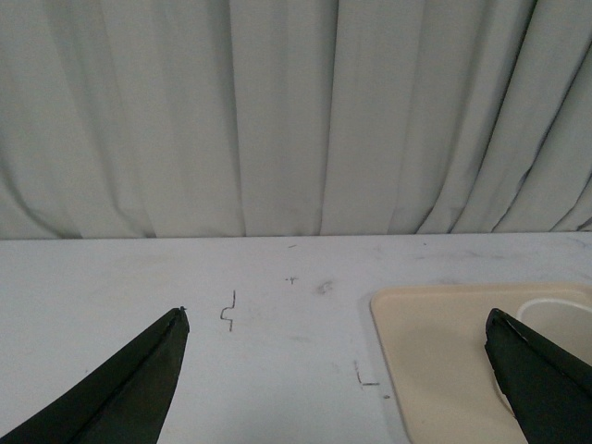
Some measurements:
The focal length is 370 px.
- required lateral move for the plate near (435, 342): right
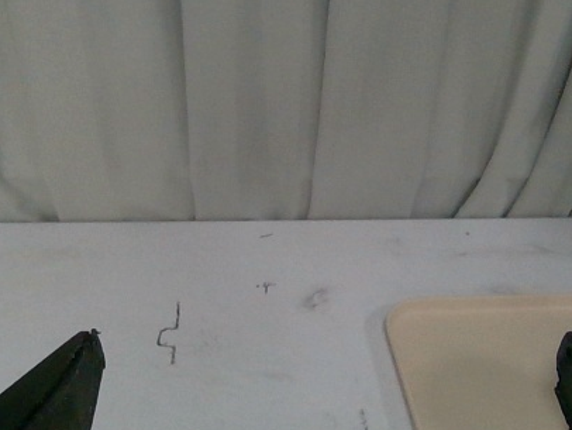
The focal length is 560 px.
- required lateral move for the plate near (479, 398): right
